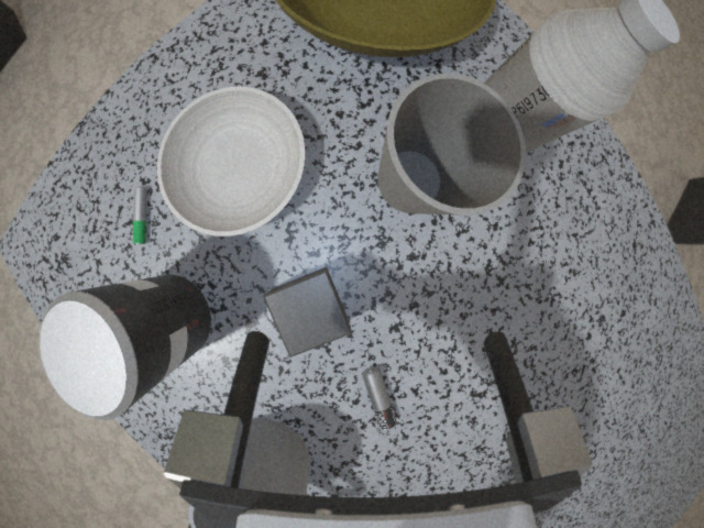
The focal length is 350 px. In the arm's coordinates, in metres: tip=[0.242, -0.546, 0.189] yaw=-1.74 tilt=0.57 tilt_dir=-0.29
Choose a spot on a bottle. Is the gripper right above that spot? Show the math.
Bottle: at (581, 66)
Where the gripper would land: (355, 299)
Error right in the image ≈ 0.098 m
Error up in the image ≈ 0.128 m
Image right, in the arm's axes = (cos(yaw), sin(yaw)) = (cos(-1.74), sin(-1.74)) = (-0.168, -0.986)
Image up, in the arm's axes = (-sin(yaw), cos(yaw)) = (0.986, -0.168)
Move = error right × image right + error up × image up = 0.098 × (-0.168, -0.986) + 0.128 × (0.986, -0.168) = (0.110, -0.118) m
Goal = tip + move = (0.242, -0.546) + (0.110, -0.118) = (0.352, -0.664) m
Length of the move = √(0.110² + (-0.118)²) = 0.161 m
Lined up (within 0.02 m)? 0.161 ≥ 0.02, so no
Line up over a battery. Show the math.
Battery: at (380, 397)
Where the gripper would land: (355, 299)
Error right in the image ≈ 0.019 m
Error up in the image ≈ -0.074 m
Image right, in the arm's axes = (cos(yaw), sin(yaw)) = (cos(-1.74), sin(-1.74)) = (-0.168, -0.986)
Image up, in the arm's axes = (-sin(yaw), cos(yaw)) = (0.986, -0.168)
Move = error right × image right + error up × image up = 0.019 × (-0.168, -0.986) + (-0.074) × (0.986, -0.168) = (-0.076, -0.006) m
Goal = tip + move = (0.242, -0.546) + (-0.076, -0.006) = (0.166, -0.552) m
Length of the move = √((-0.076)² + (-0.006)²) = 0.076 m
Already lined up (within 0.02 m)? 0.076 ≥ 0.02, so no
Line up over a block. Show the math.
Block: at (308, 312)
Where the gripper would land: (355, 299)
Error right in the image ≈ -0.032 m
Error up in the image ≈ -0.003 m
Image right, in the arm's axes = (cos(yaw), sin(yaw)) = (cos(-1.74), sin(-1.74)) = (-0.168, -0.986)
Image up, in the arm's axes = (-sin(yaw), cos(yaw)) = (0.986, -0.168)
Move = error right × image right + error up × image up = -0.032 × (-0.168, -0.986) + (-0.003) × (0.986, -0.168) = (0.002, 0.032) m
Goal = tip + move = (0.242, -0.546) + (0.002, 0.032) = (0.244, -0.514) m
Length of the move = √(0.002² + 0.032²) = 0.032 m
Already lined up (within 0.02 m)? 0.032 ≥ 0.02, so no
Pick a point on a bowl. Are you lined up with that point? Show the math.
Bowl: at (230, 161)
Where the gripper would land: (355, 299)
Error right in the image ≈ -0.094 m
Error up in the image ≈ 0.102 m
Image right, in the arm's axes = (cos(yaw), sin(yaw)) = (cos(-1.74), sin(-1.74)) = (-0.168, -0.986)
Image up, in the arm's axes = (-sin(yaw), cos(yaw)) = (0.986, -0.168)
Move = error right × image right + error up × image up = -0.094 × (-0.168, -0.986) + 0.102 × (0.986, -0.168) = (0.116, 0.076) m
Goal = tip + move = (0.242, -0.546) + (0.116, 0.076) = (0.358, -0.470) m
Length of the move = √(0.116² + 0.076²) = 0.139 m
Lined up (within 0.02 m)? 0.139 ≥ 0.02, so no
